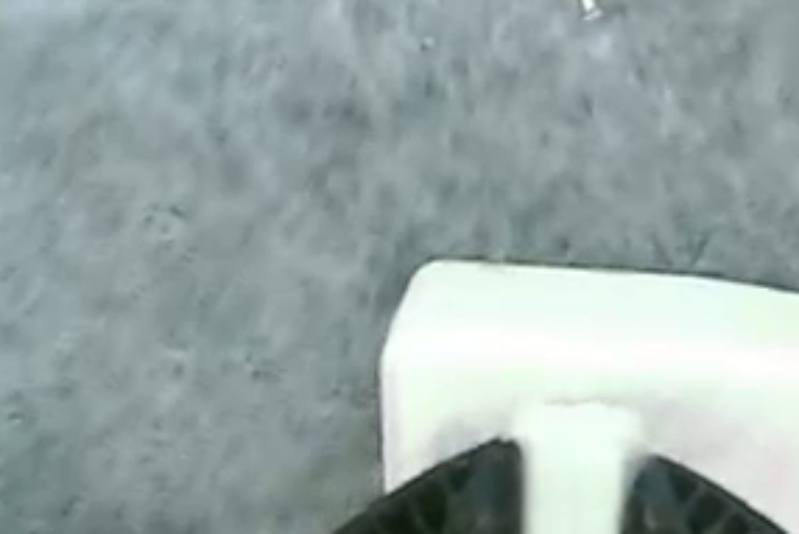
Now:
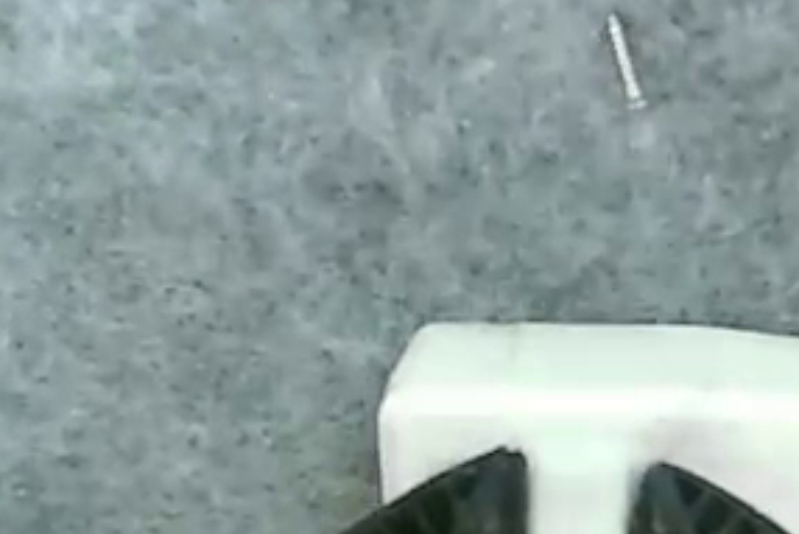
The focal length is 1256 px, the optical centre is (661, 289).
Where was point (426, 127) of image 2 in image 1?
[389, 46]
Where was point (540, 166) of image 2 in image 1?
[503, 82]
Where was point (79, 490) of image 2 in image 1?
[72, 419]
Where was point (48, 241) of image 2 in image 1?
[29, 171]
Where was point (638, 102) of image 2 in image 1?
[594, 13]
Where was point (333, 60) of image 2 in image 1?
out of view
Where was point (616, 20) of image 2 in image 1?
out of view
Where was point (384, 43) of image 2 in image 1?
out of view
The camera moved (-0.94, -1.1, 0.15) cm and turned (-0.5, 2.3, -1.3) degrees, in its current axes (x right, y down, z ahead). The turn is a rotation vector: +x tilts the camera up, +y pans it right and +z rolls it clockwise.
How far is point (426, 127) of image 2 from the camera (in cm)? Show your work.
Match in image 1: (389, 46)
Lens distortion: small
Corrected for the turn = (389, 46) rotated by (0.5, -2.3, 1.3) degrees = (341, 25)
Disparity in y = 25 − 127 = -102 px
Pixels from centre = 25 − 289 = -264 px
Depth = (focal length × move down − pixels from centre × move ahead) ÷ disparity = (1256 × (-1.1) − (-264) × 0.15) ÷ (-102) = (-1381.6 − (-39.6)) ÷ (-102) = -1342 ÷ (-102) = 13.2 cm
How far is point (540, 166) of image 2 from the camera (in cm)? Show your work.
Match in image 1: (503, 82)
Lens distortion: small
Corrected for the turn = (503, 82) rotated by (0.5, -2.3, 1.3) degrees = (456, 65)
Disparity in y = 65 − 166 = -101 px
Pixels from centre = 65 − 289 = -224 px
Depth = (focal length × move down − pixels from centre × move ahead) ÷ disparity = (1256 × (-1.1) − (-224) × 0.15) ÷ (-101) = (-1381.6 − (-33.6)) ÷ (-101) = -1348 ÷ (-101) = 13.3 cm
